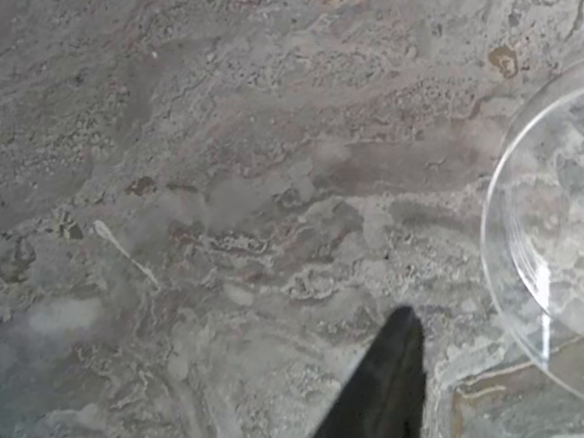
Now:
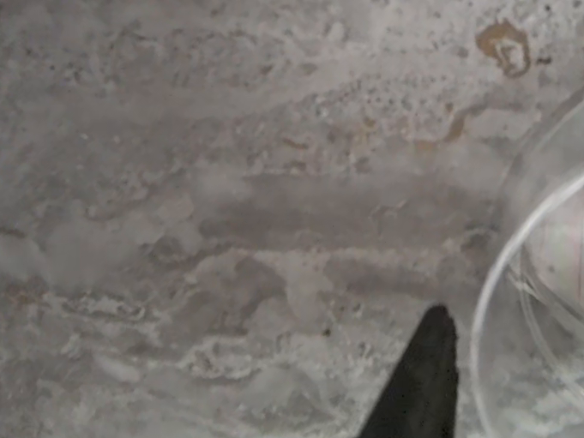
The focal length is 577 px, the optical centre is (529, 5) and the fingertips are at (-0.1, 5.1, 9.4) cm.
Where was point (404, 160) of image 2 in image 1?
[444, 131]
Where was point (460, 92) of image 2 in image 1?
[479, 87]
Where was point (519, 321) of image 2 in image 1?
[509, 244]
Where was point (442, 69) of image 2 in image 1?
[469, 73]
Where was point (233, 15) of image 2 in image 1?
[354, 42]
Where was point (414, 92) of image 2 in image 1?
[453, 88]
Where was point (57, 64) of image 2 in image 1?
[245, 73]
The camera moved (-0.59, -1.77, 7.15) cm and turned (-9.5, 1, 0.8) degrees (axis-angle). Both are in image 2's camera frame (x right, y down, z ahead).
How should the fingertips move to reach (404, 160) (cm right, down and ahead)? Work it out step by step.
Same point in image 1: (444, 131)
Lens distortion: small
With the camera's turn undone = (444, 131) rotated by (9.5, -1, -0.8) degrees = (437, 35)
Shift in y = 35 - 160 = -125 px
Pixels from centre = 35 - 5 = 30 px
Depth = (focal length · move down - pixels from centre · move ahead) / shift = (577 · (-1.77) - 30 · 7.15) / (-125) = (-1021.29 - 214.5) / (-125) = -1235.79 / (-125) = 9.9 cm
Right of the camera = (x - centre x) · depth / focal length = (404 - 529) · 9.9 / 577 = -2.1 cm
Down from the camera = (y - centre y) · depth / focal length = (160 - 5) · 9.9 / 577 = 2.7 cm
Offset = (right, down, depth) - fingertips = (-2.1, 2.7, 9.9) - (-0.1, 5.1, 9.4) = (-2.0, -2.4, 0.5) cm
Between the fingers? no
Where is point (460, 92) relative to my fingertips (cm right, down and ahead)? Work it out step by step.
Same point in image 1: (479, 87)
Lens distortion: small
With the camera's turn undone = (479, 87) rotated by (9.5, -1, -0.8) degrees = (470, -8)
Shift in y = -8 - 92 = -100 px
Pixels from centre = -8 - 5 = -13 px
Depth = (focal length · move down - pixels from centre · move ahead) / shift = (577 · (-1.77) - (-13) · 7.15) / (-100) = (-1021.29 - (-92.95)) / (-100) = -928.34 / (-100) = 9.3 cm
Right of the camera = (x - centre x) · depth / focal length = (460 - 529) · 9.3 / 577 = -1.1 cm
Down from the camera = (y - centre y) · depth / focal length = (92 - 5) · 9.3 / 577 = 1.4 cm
Offset = (right, down, depth) - fingertips = (-1.1, 1.4, 9.3) - (-0.1, 5.1, 9.4) = (-1.0, -3.7, -0.1) cm
Between the fingers? no
